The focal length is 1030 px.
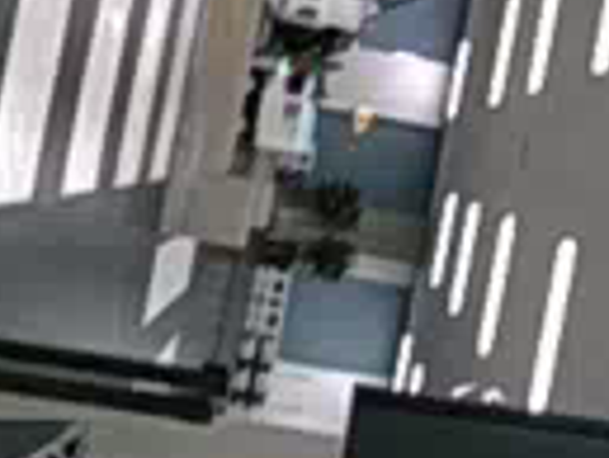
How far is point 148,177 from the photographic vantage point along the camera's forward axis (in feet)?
18.480

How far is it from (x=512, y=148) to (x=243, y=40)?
301.9 centimetres

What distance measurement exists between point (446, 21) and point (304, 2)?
11.290ft

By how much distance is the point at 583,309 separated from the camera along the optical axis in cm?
583.9

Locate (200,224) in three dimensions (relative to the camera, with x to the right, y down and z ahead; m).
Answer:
(-0.661, -0.045, 7.002)

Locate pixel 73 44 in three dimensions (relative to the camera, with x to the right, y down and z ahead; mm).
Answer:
(-815, -670, 3791)

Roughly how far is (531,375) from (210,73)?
9.550 feet

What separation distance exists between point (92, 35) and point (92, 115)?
1.224 ft

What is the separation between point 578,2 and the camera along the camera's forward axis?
284.99 inches

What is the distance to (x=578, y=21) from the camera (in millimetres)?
7154

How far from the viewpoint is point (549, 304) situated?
6.519 meters

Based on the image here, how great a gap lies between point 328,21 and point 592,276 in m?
4.111

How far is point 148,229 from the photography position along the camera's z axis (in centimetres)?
594.3

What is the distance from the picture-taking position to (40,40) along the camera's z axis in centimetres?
343.9

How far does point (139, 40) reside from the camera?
4.810 meters

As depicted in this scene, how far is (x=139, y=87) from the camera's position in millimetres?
5013

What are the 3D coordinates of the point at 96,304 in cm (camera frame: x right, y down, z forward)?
(-96.1, 34.7, 510.2)
